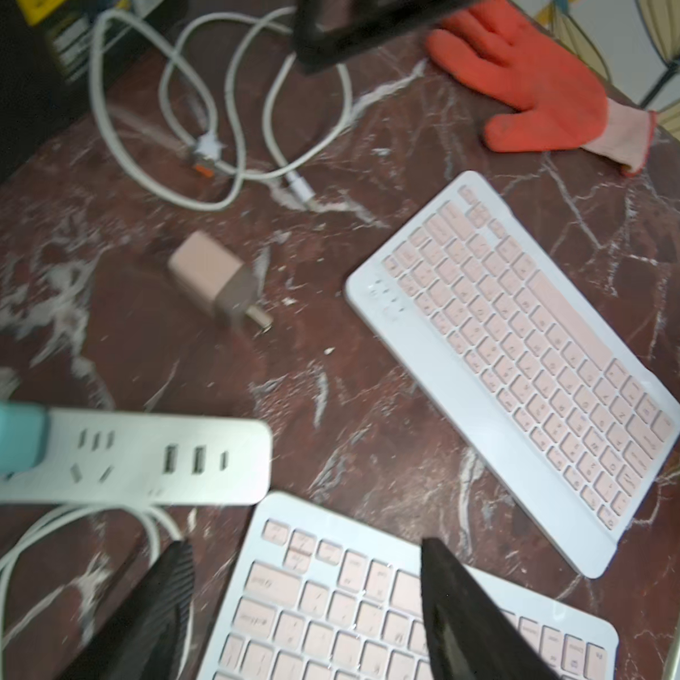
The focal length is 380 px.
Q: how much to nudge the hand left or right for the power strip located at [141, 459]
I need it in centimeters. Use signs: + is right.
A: -8.1
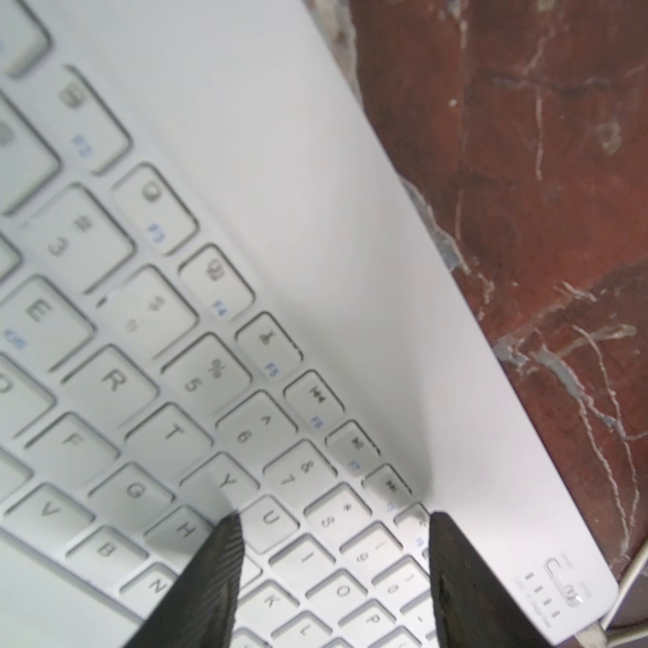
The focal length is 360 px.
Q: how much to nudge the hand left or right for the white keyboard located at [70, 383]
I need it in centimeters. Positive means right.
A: -5.5
